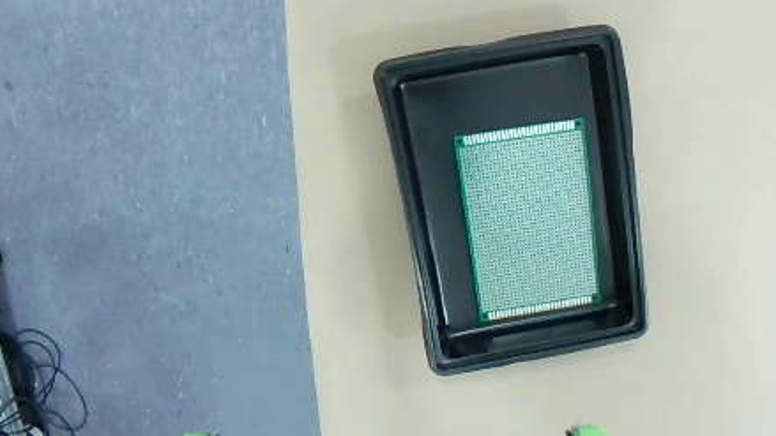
Going by the picture, should the black ESD tray located at (532, 80) be shifted left or right to make it more off-centre?
right
Is the part of the black ESD tray located at (532, 80) lost if only the right half of the frame is kept?
no
